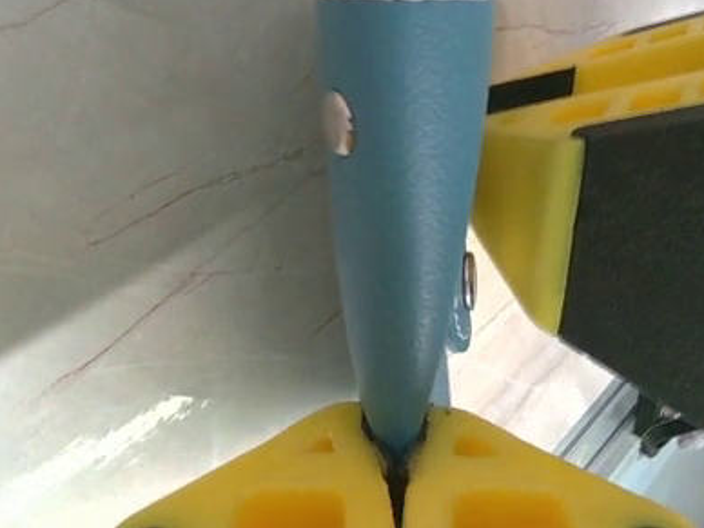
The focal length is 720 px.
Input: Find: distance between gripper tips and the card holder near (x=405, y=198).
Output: ~4.1 centimeters.
